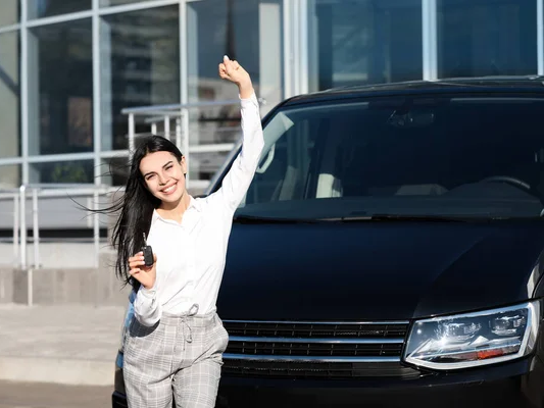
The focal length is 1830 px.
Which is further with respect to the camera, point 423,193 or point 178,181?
point 423,193

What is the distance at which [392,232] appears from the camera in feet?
23.3

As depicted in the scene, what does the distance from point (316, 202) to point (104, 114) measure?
59.2ft

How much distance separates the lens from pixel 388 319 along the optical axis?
6.22 m

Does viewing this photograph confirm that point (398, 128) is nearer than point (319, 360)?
No

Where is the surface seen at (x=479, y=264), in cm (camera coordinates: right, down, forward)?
(74, 22, 655)

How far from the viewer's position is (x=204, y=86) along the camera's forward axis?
2407cm

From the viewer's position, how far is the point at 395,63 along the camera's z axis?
20.9 m

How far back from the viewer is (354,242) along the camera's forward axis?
7.04m

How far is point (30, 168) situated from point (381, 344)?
21256 mm

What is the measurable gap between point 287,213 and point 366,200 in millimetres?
347

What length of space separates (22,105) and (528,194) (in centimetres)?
2058

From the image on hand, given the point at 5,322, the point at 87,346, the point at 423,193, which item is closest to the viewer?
the point at 423,193

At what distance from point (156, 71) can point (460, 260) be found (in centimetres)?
1839

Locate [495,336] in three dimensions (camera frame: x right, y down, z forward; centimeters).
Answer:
(75, 44, 614)

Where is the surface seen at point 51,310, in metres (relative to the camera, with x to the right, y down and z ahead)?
(-2.35, 1.13, 19.43)

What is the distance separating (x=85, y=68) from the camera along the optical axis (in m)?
26.2

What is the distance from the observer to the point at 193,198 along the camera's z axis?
6537 millimetres

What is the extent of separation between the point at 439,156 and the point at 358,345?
2.00 m

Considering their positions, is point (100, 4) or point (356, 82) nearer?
point (356, 82)

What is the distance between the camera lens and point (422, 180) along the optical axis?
310 inches

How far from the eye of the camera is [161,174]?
19.9 feet

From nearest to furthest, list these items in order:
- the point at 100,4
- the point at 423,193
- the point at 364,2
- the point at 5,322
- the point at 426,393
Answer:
the point at 426,393 < the point at 423,193 < the point at 5,322 < the point at 364,2 < the point at 100,4
